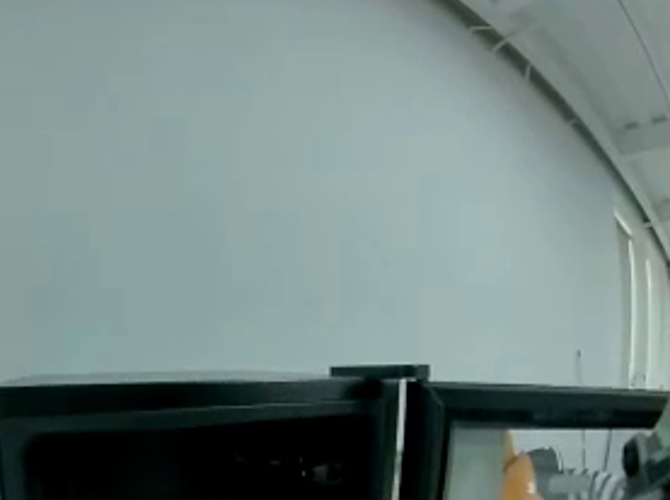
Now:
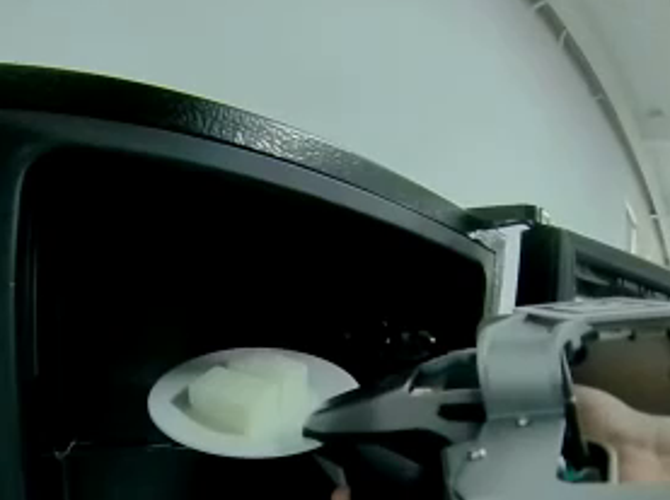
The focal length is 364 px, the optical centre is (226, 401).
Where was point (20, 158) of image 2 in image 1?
[20, 442]
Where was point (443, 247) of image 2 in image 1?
[337, 415]
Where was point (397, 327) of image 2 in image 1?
[311, 461]
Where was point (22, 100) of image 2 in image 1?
[14, 407]
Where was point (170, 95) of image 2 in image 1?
[102, 386]
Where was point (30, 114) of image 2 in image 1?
[20, 416]
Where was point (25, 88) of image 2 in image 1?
[14, 399]
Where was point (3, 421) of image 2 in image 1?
out of view
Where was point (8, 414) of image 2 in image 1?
out of view
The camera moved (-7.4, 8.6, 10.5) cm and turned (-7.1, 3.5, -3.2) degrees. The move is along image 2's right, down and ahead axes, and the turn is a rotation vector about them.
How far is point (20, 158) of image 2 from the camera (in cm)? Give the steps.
Same point in image 1: (20, 442)
Lens distortion: too large to triangulate
Estimated depth ≈ 11.4 cm
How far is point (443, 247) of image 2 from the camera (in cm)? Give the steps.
Same point in image 1: (337, 415)
Lens distortion: too large to triangulate
Estimated depth ≈ 22.0 cm
